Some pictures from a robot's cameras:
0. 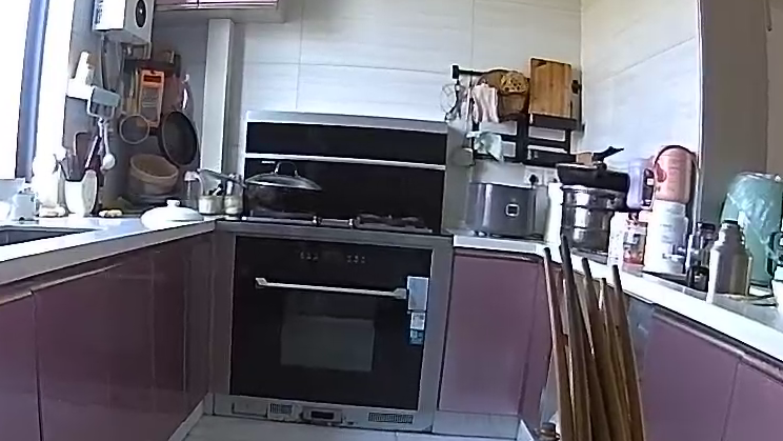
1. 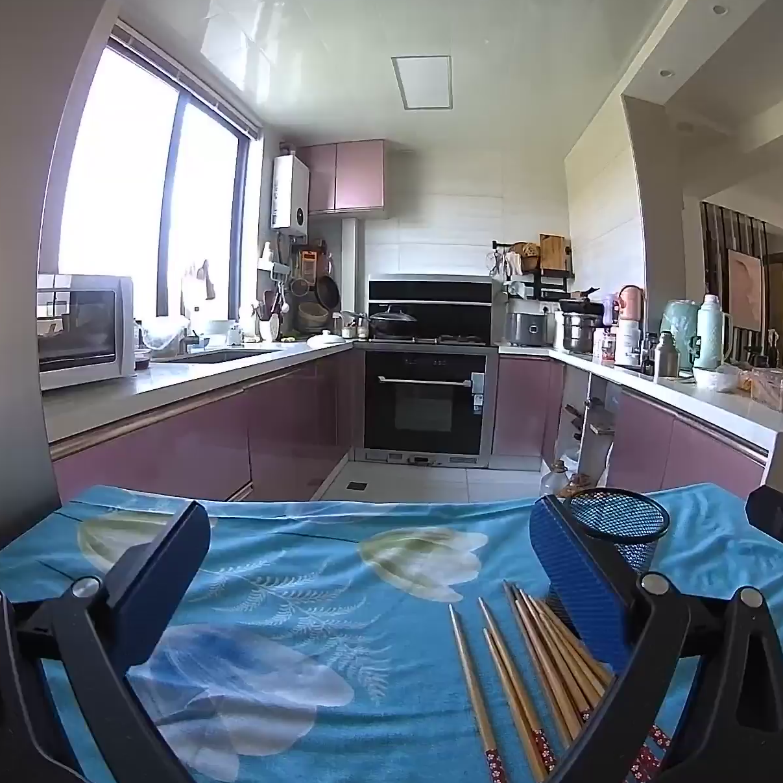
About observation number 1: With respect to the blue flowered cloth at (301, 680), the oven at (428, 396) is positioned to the right in the frame.
